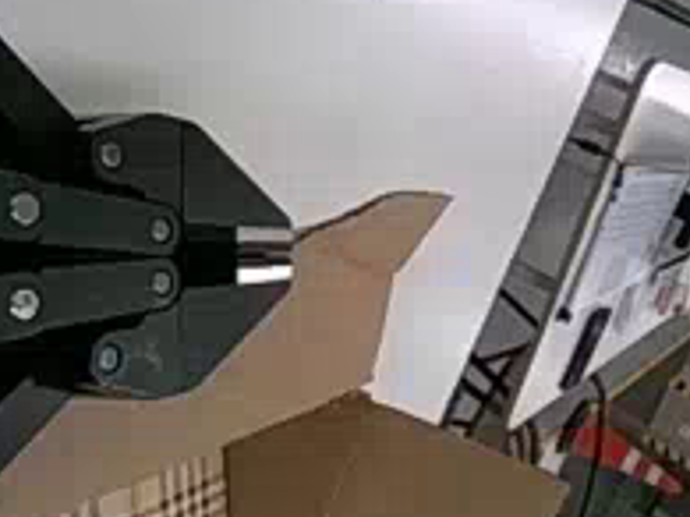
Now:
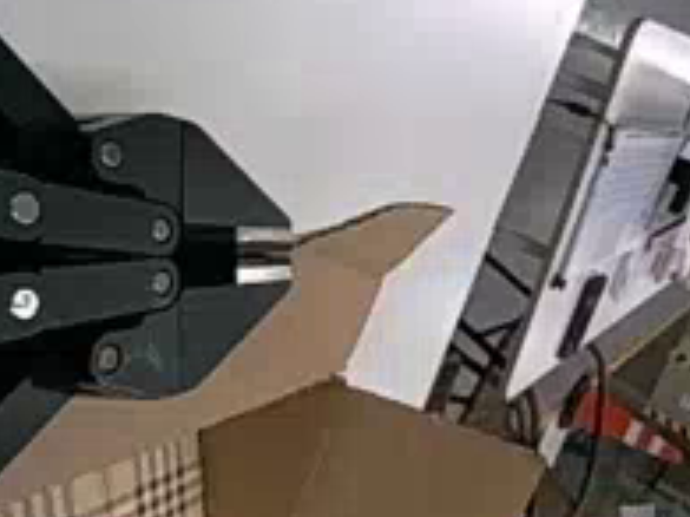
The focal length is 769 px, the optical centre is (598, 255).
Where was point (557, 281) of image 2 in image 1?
[562, 313]
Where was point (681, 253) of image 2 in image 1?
[685, 287]
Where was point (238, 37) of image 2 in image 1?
[285, 102]
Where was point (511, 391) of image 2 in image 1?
[513, 420]
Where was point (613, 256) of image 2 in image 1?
[619, 289]
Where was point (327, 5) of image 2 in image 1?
[366, 70]
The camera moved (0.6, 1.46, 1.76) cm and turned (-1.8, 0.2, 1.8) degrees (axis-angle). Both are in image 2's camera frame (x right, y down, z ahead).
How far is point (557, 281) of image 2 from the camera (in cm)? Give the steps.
Same point in image 1: (562, 313)
Lens distortion: small
With the camera's turn undone = (562, 313) rotated by (1.8, -0.2, -1.8) degrees = (561, 290)
Disparity in y = 290 - 281 = 9 px, too small to triangulate
Depth ≈ 111.8 cm
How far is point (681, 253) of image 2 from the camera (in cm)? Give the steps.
Same point in image 1: (685, 287)
Lens distortion: small
With the camera's turn undone = (685, 287) rotated by (1.8, -0.2, -1.8) degrees = (683, 260)
Disparity in y = 260 - 253 = 7 px, too small to triangulate
Depth ≈ 181.5 cm
